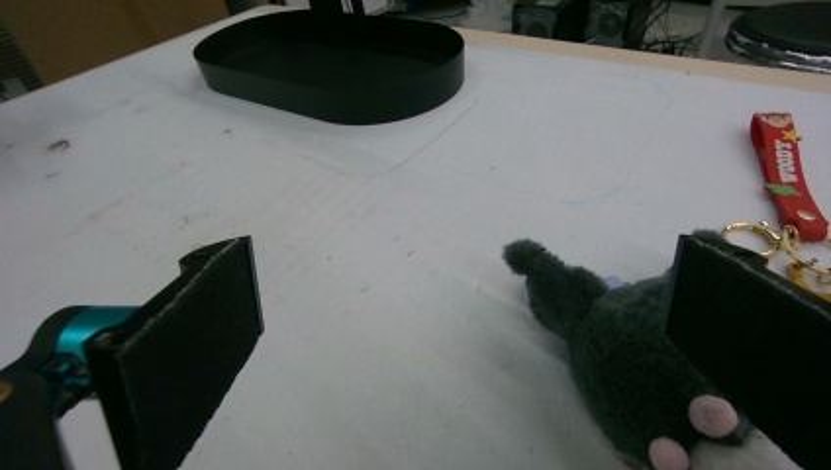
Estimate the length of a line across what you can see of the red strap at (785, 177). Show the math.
Real size ≈ 2.2 cm
Opposite edges: (766, 184), (803, 172)
Apparent size = √((803 − 766)² + (184 − 172)²) = 39 px
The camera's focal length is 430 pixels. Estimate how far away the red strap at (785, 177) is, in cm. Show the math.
Depth = focal length × real size / apparent size = 430 × 2.2 / 39 = 24.3 cm
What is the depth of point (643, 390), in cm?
12.2
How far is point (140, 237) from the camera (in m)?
0.262
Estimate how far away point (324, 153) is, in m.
0.312
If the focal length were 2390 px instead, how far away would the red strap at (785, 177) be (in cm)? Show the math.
Depth = focal length × real size / apparent size = 2390 × 2.2 / 39 = 134.8 cm
